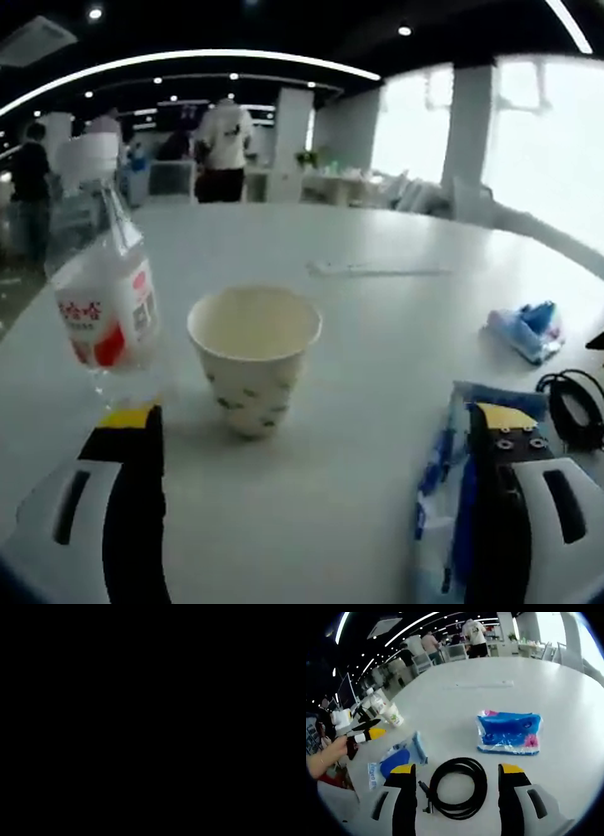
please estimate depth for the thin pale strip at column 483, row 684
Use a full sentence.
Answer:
The thin pale strip at column 483, row 684 sits 375 mm from the camera.
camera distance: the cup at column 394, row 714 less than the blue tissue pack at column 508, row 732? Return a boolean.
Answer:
false
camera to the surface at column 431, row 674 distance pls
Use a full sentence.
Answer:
Relative to the camera, the surface at column 431, row 674 sits at a depth of 721 mm.
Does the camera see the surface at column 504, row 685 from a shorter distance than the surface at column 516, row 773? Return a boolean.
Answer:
false
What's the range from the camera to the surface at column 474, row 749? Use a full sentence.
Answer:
The camera is separated from the surface at column 474, row 749 by 197 mm.
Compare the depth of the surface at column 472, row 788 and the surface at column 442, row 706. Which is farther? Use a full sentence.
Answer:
Out of the surface at column 472, row 788 and the surface at column 442, row 706, the one further from the camera is the surface at column 442, row 706.
